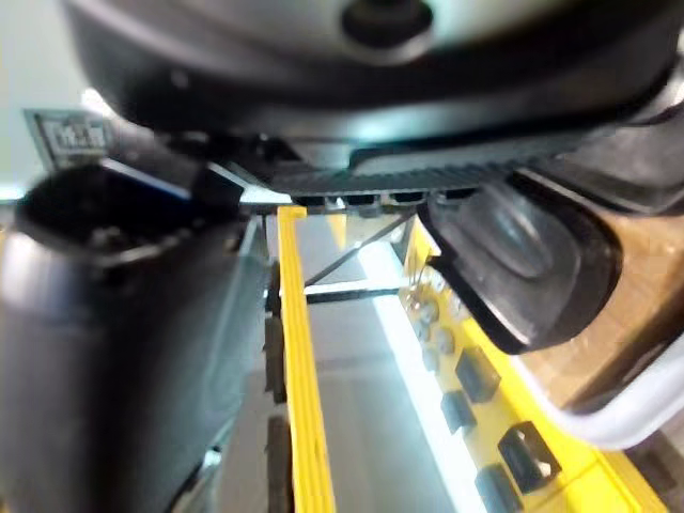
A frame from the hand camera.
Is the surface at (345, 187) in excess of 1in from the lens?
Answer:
Yep
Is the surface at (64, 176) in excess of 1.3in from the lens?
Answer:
Yep
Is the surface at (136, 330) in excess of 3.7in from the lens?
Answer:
Nope
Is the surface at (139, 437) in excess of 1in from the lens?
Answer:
Yep
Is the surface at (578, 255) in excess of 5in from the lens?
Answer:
Yep
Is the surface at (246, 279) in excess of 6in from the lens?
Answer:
Nope
